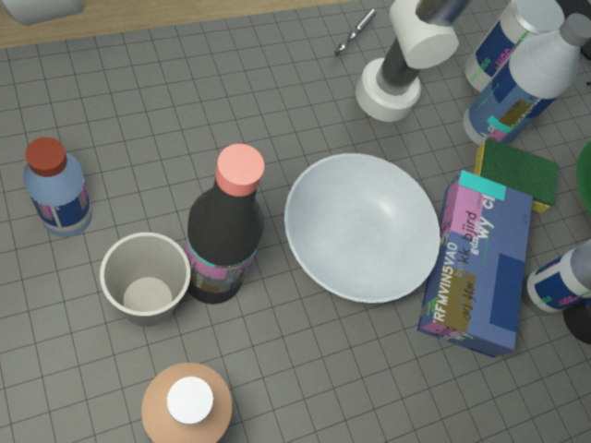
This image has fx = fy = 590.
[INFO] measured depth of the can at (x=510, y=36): 0.671 meters.
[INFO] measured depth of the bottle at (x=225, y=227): 0.430 meters.
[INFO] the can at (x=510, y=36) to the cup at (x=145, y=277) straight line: 0.481 meters.
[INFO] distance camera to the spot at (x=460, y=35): 0.791 meters.
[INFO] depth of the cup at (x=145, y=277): 0.570 meters.
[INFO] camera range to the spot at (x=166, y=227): 0.599 meters.
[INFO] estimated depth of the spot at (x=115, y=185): 0.606 meters.
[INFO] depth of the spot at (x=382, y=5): 0.784 meters.
